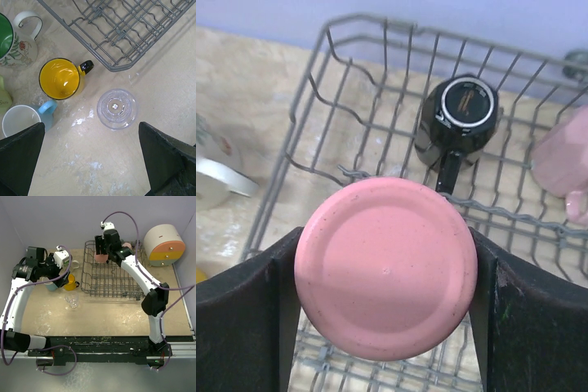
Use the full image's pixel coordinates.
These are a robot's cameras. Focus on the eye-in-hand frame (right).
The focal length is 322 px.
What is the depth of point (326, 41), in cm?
41.6
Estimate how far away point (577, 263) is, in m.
0.37
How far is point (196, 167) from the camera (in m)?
0.30
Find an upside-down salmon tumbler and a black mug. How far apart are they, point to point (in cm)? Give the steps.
Upside-down salmon tumbler: at (386, 265), depth: about 10.8 cm
Black mug: at (461, 122), depth: about 28.5 cm
Offset in the image plane: about 11.2 cm
Depth offset = 28.5 - 10.8 = 17.7 cm
Total distance = sqrt(offset in the image plane^2 + depth offset^2) = sqrt(11.2^2 + 17.7^2) = 20.9 cm
